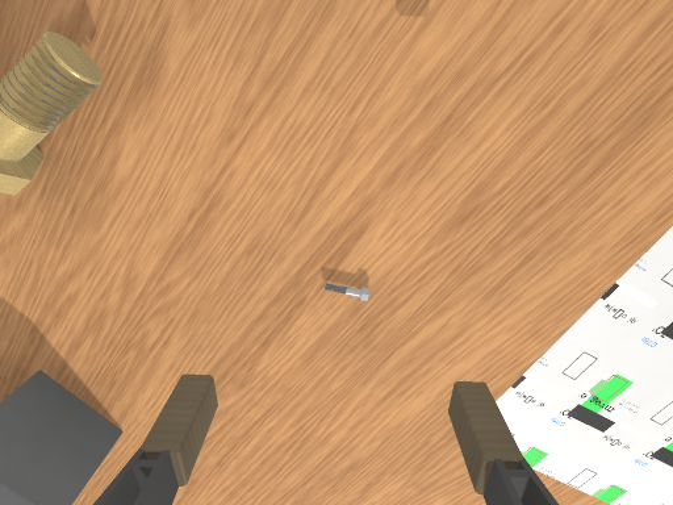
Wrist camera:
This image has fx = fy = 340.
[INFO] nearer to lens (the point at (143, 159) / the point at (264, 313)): the point at (143, 159)
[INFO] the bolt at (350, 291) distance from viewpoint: 16.6 centimetres
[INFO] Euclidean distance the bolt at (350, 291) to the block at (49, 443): 18.0 centimetres
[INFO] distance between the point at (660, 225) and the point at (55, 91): 24.8 centimetres
